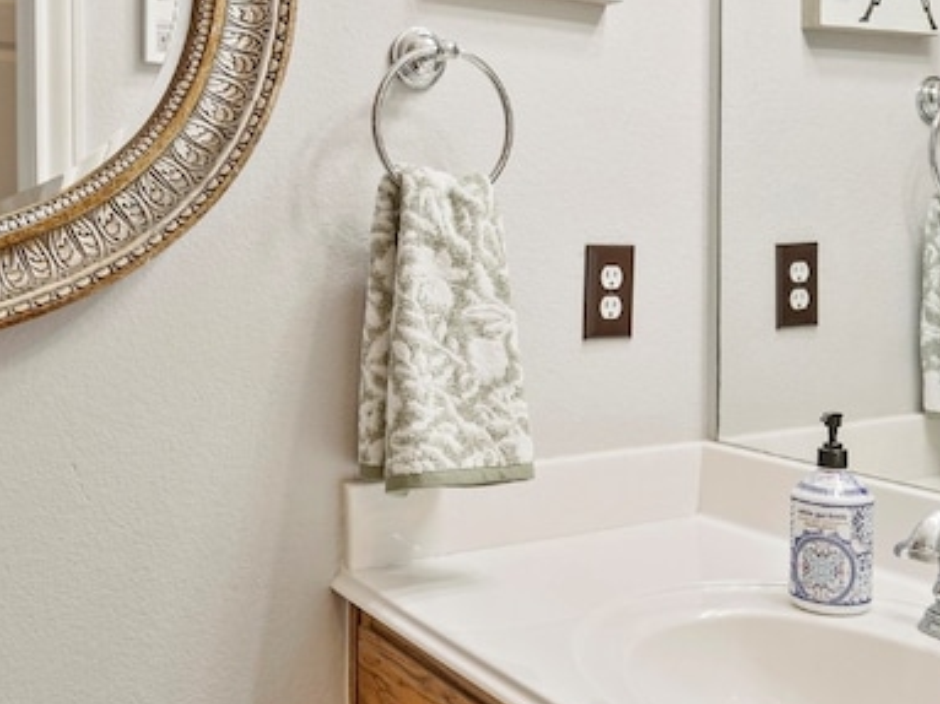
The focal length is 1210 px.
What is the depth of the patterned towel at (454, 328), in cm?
125.1
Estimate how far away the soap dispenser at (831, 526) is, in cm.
117.1
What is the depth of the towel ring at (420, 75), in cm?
130.7
